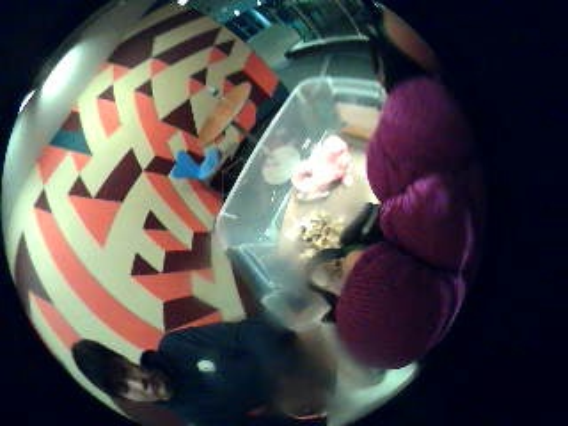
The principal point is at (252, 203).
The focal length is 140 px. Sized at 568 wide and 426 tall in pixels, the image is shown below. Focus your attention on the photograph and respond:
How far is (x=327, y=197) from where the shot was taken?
0.35 meters

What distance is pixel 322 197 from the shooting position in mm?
359

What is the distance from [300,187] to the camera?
0.35 m
